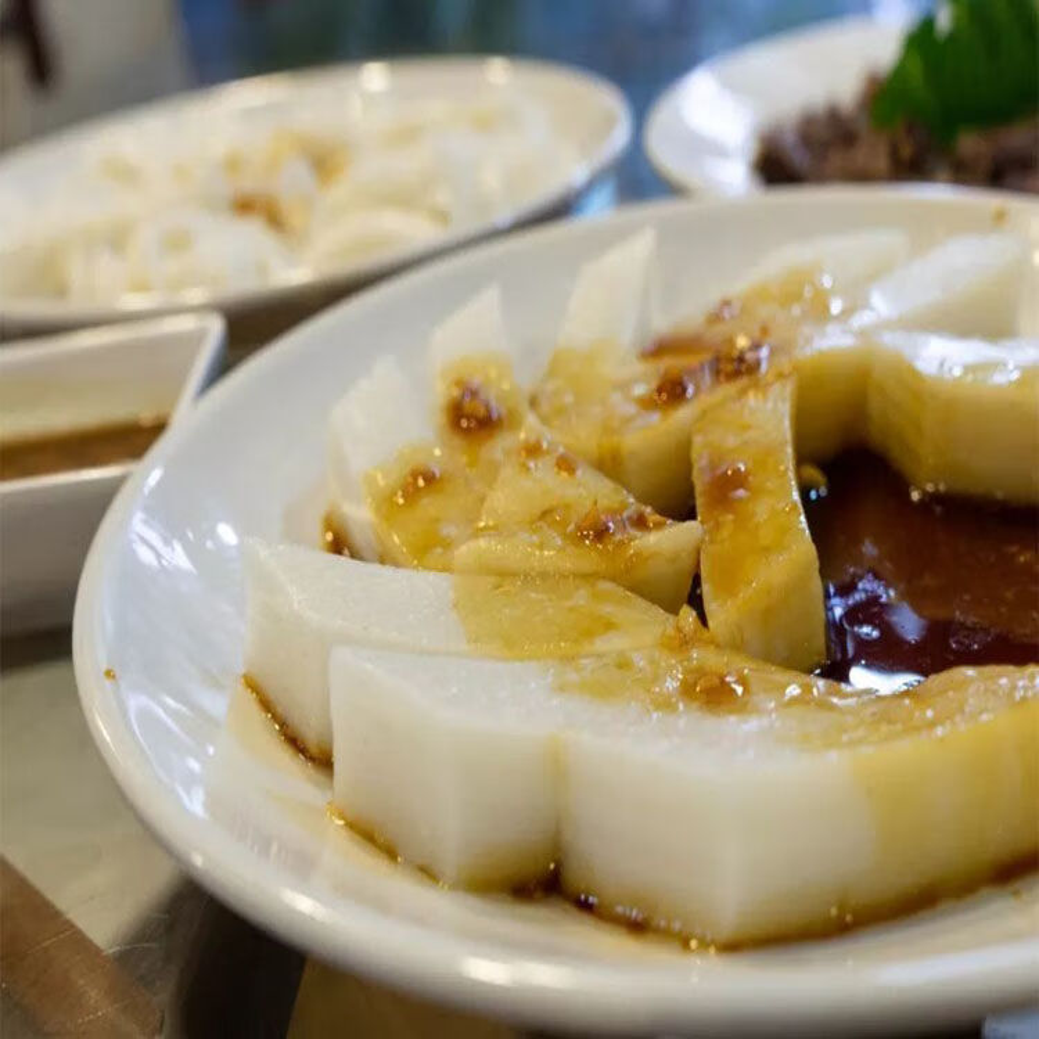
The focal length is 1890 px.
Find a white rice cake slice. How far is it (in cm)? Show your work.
Location: (410, 622)
Edges: (248, 631), (668, 614)
Apparent size = sqrt((668 - 248)^2 + (631 - 614)^2) = 420 px
Actual size ≈ 6.3 cm
Depth = focal length * actual size / apparent size = 1890 * 6.3 / 420 = 28.4 cm
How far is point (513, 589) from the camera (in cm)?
28.7
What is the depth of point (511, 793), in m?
0.266
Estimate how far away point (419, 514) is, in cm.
30.7
